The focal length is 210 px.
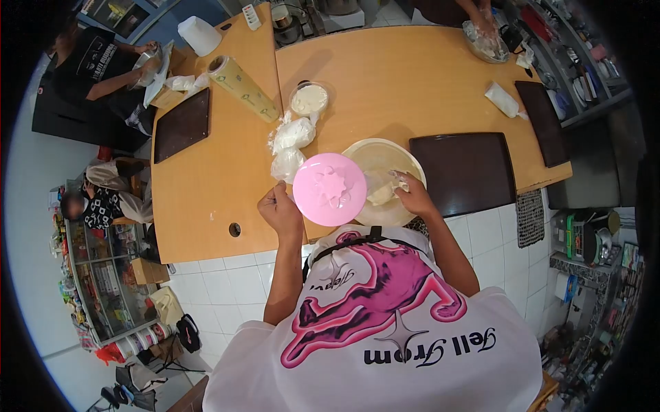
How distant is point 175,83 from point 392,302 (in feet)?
3.478

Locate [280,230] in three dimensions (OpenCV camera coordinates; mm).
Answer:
(-84, 39, 348)

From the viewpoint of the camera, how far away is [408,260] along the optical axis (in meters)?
0.299

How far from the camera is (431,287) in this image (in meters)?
0.235

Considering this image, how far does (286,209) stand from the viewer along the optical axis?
33.2 centimetres

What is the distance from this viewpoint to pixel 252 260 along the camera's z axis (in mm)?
1397

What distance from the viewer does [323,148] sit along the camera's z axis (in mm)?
602

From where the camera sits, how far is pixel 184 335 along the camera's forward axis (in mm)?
1397

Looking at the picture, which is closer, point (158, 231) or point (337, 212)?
point (337, 212)

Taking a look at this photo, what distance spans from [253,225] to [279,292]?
1.059 ft

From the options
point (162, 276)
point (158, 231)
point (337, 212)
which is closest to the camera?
point (337, 212)

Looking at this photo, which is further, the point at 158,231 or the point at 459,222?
the point at 459,222

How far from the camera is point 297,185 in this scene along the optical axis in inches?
13.11

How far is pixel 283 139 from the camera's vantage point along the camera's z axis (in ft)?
1.873

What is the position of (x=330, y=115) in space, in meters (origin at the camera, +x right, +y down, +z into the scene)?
(0.000, -0.284, 0.608)

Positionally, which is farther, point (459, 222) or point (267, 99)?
point (459, 222)

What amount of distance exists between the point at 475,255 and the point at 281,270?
1.398 meters

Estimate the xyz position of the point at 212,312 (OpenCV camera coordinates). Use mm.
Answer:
(-1043, 930, 1485)

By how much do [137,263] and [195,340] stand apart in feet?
2.979

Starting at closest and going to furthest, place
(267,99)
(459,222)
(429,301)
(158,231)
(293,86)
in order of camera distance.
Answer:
(429,301) → (267,99) → (293,86) → (158,231) → (459,222)

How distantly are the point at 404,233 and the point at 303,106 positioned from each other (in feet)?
1.506

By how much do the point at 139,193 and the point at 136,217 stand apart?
35.0cm

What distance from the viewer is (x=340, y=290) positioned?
0.299m
